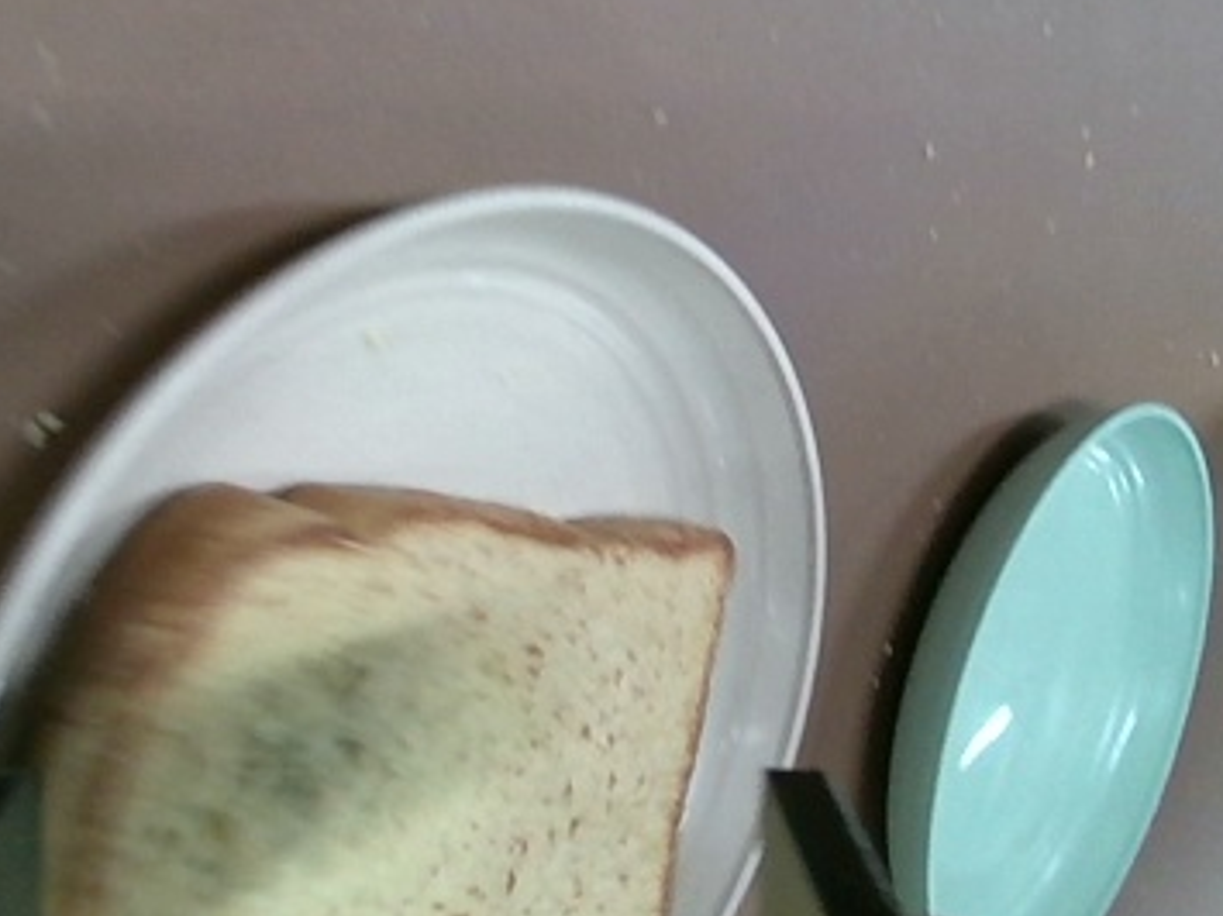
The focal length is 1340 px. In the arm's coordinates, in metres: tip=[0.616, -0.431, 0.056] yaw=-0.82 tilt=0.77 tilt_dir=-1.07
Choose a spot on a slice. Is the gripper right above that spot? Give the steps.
Slice: at (373, 735)
Where the gripper would land: (272, 717)
Gap right in the picture ≈ 0.017 m
Gap up in the picture ≈ -0.010 m
Picture right, in the arm's axes = (cos(yaw), sin(yaw)) = (cos(-0.82), sin(-0.82)) = (0.682, -0.731)
Picture up, in the arm's axes = (-sin(yaw), cos(yaw)) = (0.731, 0.682)
Move = gap right · picture right + gap up · picture up = 0.017 · (0.682, -0.731) + (-0.010) · (0.731, 0.682) = (0.004, -0.019) m
Target = tip + move = (0.616, -0.431) + (0.004, -0.019) = (0.620, -0.450) m
Distance to move = √(0.004² + (-0.019)²) = 0.019 m
Lined up (within 0.02 m)? 0.019 < 0.02, so yes
